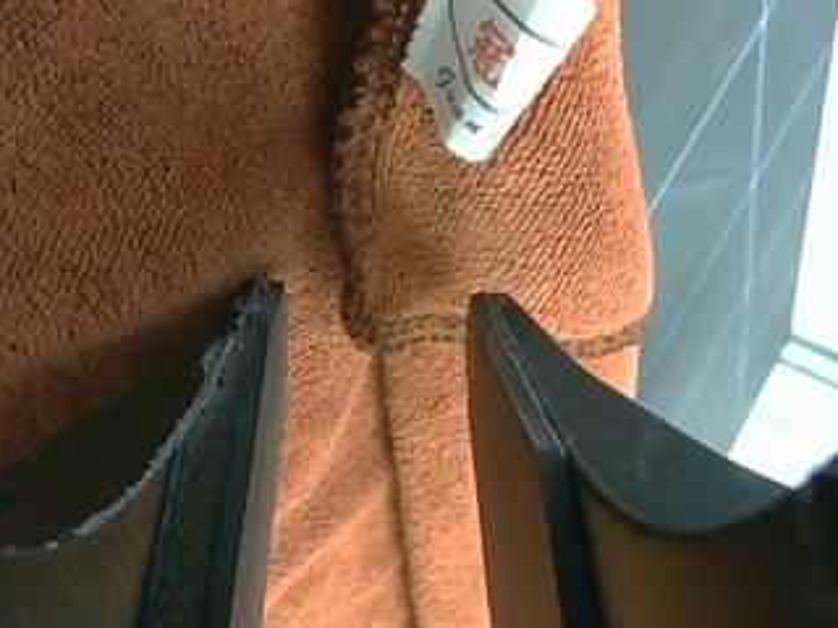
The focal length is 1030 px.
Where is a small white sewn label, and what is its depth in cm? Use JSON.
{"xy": [501, 19], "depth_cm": 11.4}
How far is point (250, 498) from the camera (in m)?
0.11
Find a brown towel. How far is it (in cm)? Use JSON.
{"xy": [121, 98], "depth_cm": 11.1}
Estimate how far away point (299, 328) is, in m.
0.16
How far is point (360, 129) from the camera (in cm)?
13.7
